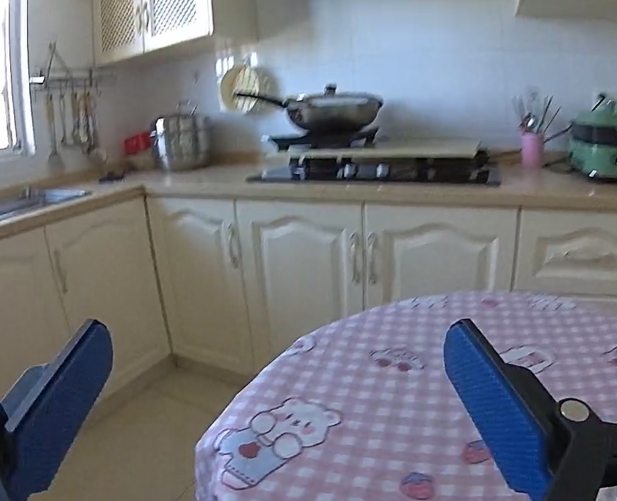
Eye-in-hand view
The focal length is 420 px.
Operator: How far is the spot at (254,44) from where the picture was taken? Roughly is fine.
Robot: Somewhere near 164 cm.
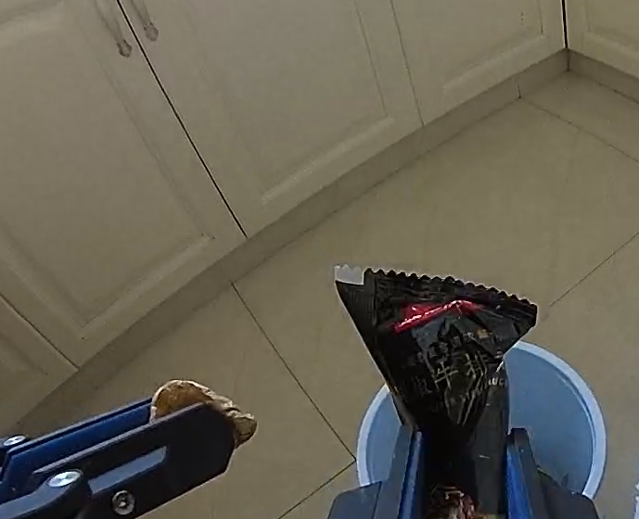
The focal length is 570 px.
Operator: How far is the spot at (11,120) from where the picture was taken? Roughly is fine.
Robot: Somewhere near 76 cm.
